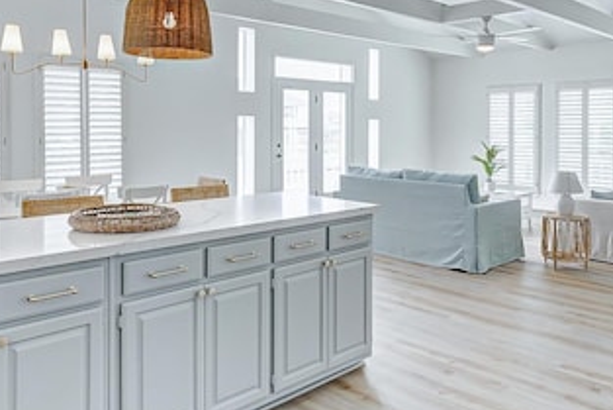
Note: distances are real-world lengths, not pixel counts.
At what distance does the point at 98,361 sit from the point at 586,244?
16.0 feet

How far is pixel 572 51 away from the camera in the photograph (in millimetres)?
8886

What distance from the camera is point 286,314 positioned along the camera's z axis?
2867 mm

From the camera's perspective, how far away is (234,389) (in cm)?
267

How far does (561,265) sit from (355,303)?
339 centimetres

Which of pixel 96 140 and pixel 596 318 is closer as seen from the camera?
pixel 596 318

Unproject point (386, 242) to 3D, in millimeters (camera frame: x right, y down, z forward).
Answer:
(854, 372, 6146)

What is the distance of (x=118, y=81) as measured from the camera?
6.56 meters

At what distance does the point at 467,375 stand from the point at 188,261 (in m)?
1.79

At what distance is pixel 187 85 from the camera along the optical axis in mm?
7158

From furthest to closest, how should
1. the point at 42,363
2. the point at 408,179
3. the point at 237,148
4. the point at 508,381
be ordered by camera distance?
1. the point at 237,148
2. the point at 408,179
3. the point at 508,381
4. the point at 42,363

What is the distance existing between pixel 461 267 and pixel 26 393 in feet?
14.0

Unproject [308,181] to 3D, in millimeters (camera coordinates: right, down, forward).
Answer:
(32, -397, 8968)

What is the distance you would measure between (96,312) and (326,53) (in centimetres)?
731

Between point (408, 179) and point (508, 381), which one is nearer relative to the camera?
point (508, 381)

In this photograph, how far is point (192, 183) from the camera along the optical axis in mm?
7436

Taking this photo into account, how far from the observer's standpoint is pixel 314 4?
8.40 meters

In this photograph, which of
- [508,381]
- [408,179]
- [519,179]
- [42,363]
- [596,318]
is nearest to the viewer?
[42,363]

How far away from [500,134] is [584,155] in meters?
1.46

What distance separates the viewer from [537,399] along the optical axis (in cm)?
303

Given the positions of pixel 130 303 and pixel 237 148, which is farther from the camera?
pixel 237 148

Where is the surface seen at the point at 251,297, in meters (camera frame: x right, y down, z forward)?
(-0.25, 0.41, 2.69)

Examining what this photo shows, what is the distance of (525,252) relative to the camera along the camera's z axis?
649cm
